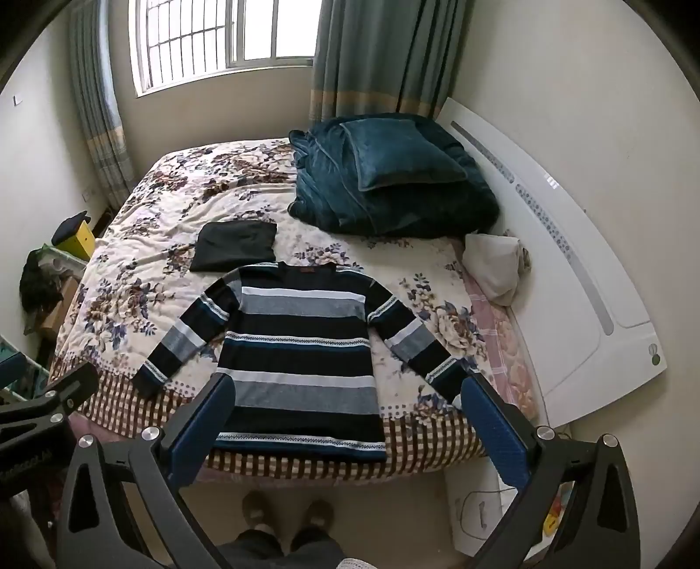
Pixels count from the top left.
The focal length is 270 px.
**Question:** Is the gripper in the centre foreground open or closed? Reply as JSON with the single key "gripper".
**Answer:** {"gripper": "open"}

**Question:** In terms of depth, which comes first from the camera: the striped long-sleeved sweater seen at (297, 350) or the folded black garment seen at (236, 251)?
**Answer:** The striped long-sleeved sweater

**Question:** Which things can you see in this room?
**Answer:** I can see a bed with a floral cover, a sweater, a folded garment, a pillow on a heaped blanket, a headboard, curtains and a window.

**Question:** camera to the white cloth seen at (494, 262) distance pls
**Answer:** About 86.4 centimetres

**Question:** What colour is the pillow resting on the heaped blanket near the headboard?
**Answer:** The pillow is dark teal.

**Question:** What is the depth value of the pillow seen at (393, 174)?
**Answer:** About 84.0 centimetres

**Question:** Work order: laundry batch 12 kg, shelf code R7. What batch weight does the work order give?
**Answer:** The work order gives a batch weight of 12 kg.

